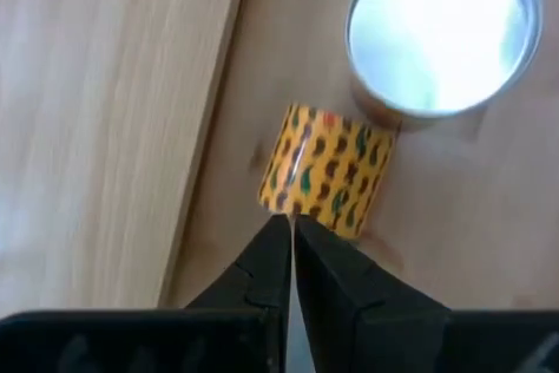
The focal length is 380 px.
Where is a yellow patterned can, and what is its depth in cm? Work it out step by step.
Pixel: (330, 155)
Opposite edges: (274, 150), (376, 187)
Span in the image = √((376 − 274)² + (187 − 150)²) = 109 px
Real span ≈ 6.0 cm
Depth = focal length × real span / span in the image = 380 × 6.0 / 109 = 20.9 cm
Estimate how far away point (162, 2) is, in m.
0.229
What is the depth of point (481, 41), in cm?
14.3
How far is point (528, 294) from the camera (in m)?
0.221
